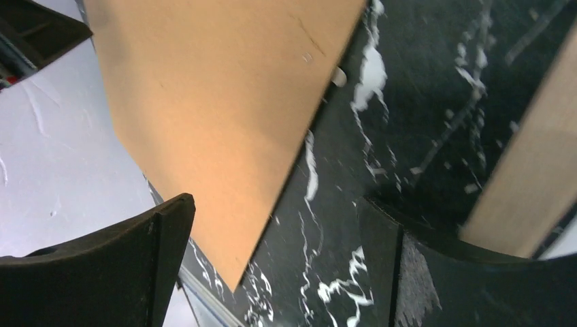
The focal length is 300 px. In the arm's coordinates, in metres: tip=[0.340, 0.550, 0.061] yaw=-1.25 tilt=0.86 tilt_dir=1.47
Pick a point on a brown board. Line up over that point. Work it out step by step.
Brown board: at (217, 66)
Going straight down, the gripper lands at: (318, 175)
Error right in the picture ≈ -0.084 m
Error up in the picture ≈ 0.048 m
Picture right, in the arm's axes = (cos(yaw), sin(yaw)) = (cos(-1.25), sin(-1.25)) = (0.315, -0.949)
Picture up, in the arm's axes = (-sin(yaw), cos(yaw)) = (0.949, 0.315)
Move = error right × picture right + error up × picture up = -0.084 × (0.315, -0.949) + 0.048 × (0.949, 0.315) = (0.019, 0.095) m
New position = tip + move = (0.340, 0.550) + (0.019, 0.095) = (0.359, 0.645) m
Distance to move = √(0.019² + 0.095²) = 0.097 m
Already lined up (within 0.02 m)? 0.097 ≥ 0.02, so no
